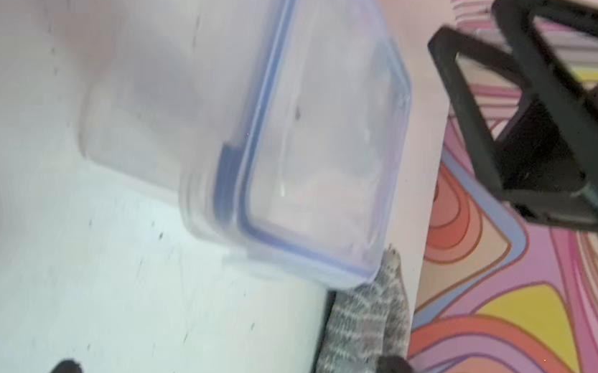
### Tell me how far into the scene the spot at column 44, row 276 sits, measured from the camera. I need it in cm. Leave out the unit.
12

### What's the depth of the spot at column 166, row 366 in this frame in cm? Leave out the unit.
18

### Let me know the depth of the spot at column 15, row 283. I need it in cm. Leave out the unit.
12

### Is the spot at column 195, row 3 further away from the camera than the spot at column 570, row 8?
No.

